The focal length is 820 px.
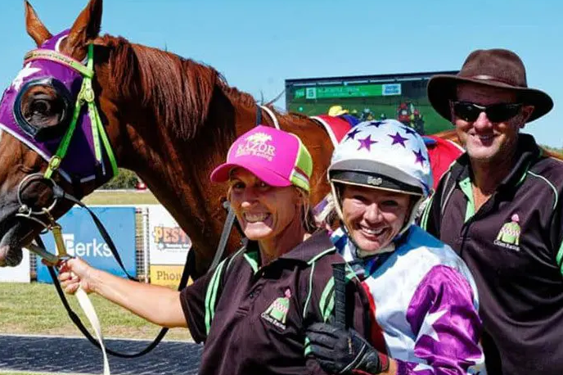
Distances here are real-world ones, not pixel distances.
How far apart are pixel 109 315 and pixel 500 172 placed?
956 cm

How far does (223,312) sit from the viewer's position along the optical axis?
8.18ft

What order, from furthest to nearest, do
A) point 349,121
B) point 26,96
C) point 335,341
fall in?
point 349,121 → point 26,96 → point 335,341

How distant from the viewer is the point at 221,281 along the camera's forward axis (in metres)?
2.66

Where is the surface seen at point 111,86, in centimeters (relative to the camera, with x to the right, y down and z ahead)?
(-76, -45, 367)

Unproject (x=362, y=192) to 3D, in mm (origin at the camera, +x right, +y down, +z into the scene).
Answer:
(234, 13, 2380)

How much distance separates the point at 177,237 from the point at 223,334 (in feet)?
41.2

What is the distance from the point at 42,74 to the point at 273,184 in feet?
5.32

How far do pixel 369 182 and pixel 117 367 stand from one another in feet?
22.1

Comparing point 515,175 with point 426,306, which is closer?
point 426,306

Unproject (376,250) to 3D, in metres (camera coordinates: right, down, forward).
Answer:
(0.27, 0.18, 2.38)

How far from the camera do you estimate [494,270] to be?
295 cm

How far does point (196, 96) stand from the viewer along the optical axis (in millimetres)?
3773

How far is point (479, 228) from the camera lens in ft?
9.85

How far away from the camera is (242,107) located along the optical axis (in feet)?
13.0

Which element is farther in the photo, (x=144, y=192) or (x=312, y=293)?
(x=144, y=192)

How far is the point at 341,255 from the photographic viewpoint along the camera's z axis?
2.49m

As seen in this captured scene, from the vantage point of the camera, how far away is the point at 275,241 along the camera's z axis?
8.11 feet

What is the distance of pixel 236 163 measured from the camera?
96.1 inches

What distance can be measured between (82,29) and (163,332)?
1.48m

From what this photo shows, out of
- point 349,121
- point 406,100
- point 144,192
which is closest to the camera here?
point 349,121

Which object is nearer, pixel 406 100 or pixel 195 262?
pixel 195 262

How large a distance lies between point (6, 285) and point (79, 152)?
12.9 meters
